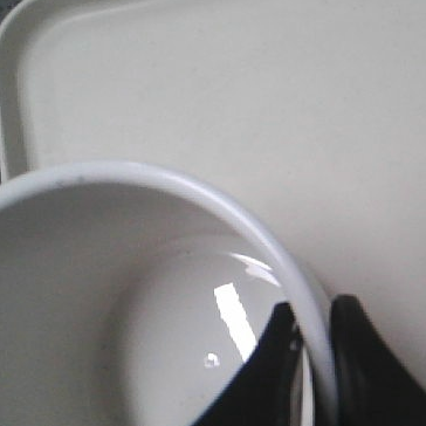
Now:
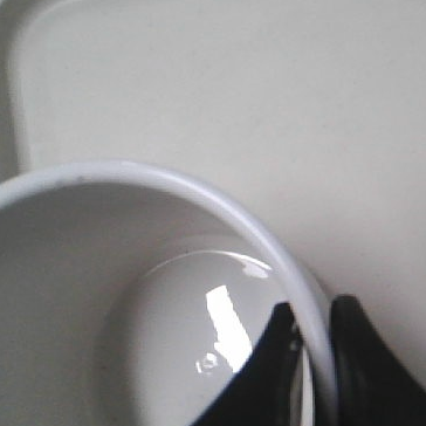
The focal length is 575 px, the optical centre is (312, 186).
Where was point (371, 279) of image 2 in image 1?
[362, 281]
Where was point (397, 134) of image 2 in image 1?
[385, 146]
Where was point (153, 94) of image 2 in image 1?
[156, 108]
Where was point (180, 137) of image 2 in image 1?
[182, 148]
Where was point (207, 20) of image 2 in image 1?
[207, 39]
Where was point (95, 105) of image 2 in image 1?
[100, 118]
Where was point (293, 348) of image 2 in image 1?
on the gripper
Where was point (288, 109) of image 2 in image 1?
[284, 123]
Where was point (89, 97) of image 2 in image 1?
[95, 110]
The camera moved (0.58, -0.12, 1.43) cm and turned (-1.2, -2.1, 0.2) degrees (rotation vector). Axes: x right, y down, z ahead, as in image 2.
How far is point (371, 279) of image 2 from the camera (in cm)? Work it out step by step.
Same point in image 1: (362, 281)
Lens distortion: small
With the camera's turn undone = (362, 281) rotated by (1.2, 2.1, -0.2) degrees = (383, 269)
Parallax in x = 383 - 371 = 12 px
Pixels from centre = 383 - 312 = 71 px
Depth = (focal length · move right - pixels from centre · move ahead) / parallax = (575 · 0.58 - 71 · 1.43) / 12 = (333.5 - 101.53) / 12 = 231.97 / 12 = 19.3 cm
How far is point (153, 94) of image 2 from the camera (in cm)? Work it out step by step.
Same point in image 1: (156, 108)
Lens distortion: small
With the camera's turn undone = (156, 108) rotated by (1.2, 2.1, -0.2) degrees = (178, 97)
Parallax in x = 178 - 153 = 25 px
Pixels from centre = 178 - 312 = -134 px
Depth = (focal length · move right - pixels from centre · move ahead) / parallax = (575 · 0.58 - (-134) · 1.43) / 25 = (333.5 - (-191.62)) / 25 = 525.12 / 25 = 21.0 cm
